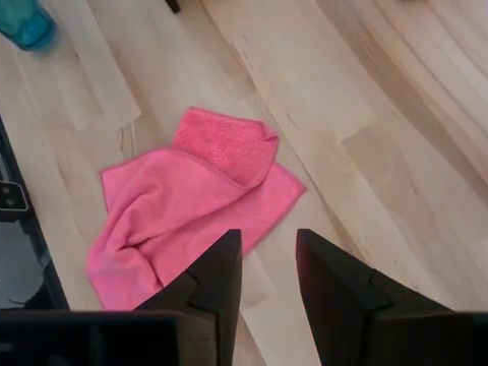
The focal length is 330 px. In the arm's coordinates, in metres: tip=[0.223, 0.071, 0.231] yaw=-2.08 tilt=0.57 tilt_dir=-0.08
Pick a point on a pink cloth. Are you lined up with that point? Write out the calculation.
Pink cloth: at (202, 187)
Where the gripper would land: (314, 238)
Gap right in the image: about -0.118 m
Gap up in the image: about 0.056 m
Image right, in the arm's axes = (cos(yaw), sin(yaw)) = (cos(-2.08), sin(-2.08)) = (-0.487, -0.873)
Image up, in the arm's axes = (-sin(yaw), cos(yaw)) = (0.873, -0.487)
Move = gap right * image right + gap up * image up = -0.118 * (-0.487, -0.873) + 0.056 * (0.873, -0.487) = (0.106, 0.076) m
Target = tip + move = (0.223, 0.071) + (0.106, 0.076) = (0.329, 0.147) m
Length of the move = sqrt(0.106^2 + 0.076^2) = 0.130 m
Lined up (within 0.02 m)? 0.130 >= 0.02, so no
